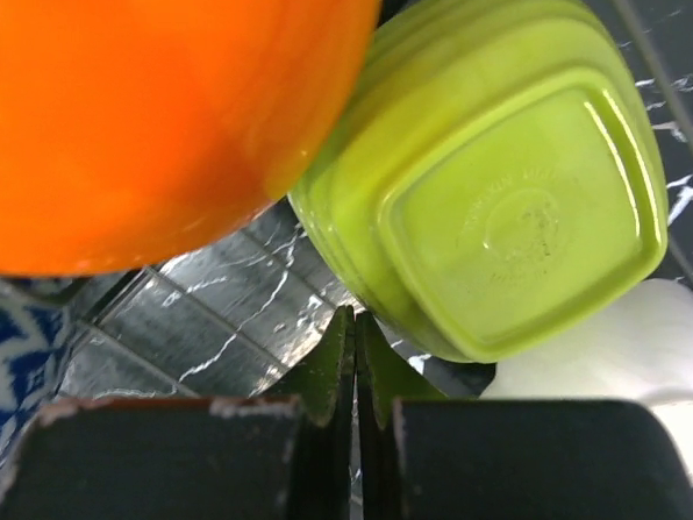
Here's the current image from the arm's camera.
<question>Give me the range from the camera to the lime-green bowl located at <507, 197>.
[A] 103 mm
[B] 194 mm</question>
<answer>A</answer>
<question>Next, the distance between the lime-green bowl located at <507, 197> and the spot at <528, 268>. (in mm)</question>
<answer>21 mm.</answer>
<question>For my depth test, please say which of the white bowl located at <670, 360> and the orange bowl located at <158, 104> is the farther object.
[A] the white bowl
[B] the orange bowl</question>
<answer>A</answer>
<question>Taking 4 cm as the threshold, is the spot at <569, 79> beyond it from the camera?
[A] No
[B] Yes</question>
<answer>B</answer>
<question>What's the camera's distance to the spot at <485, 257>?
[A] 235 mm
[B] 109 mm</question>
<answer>B</answer>
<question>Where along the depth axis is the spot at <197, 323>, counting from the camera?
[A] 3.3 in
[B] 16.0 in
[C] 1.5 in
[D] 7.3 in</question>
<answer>D</answer>
